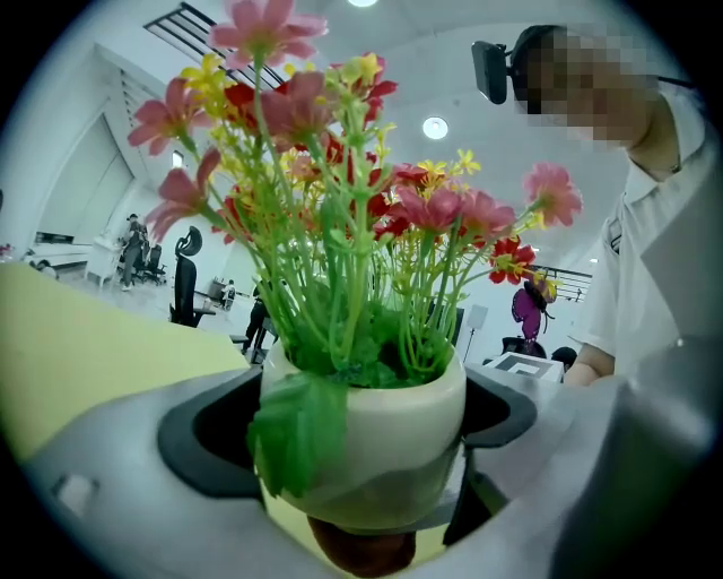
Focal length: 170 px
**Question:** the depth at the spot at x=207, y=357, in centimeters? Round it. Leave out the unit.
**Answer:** 42

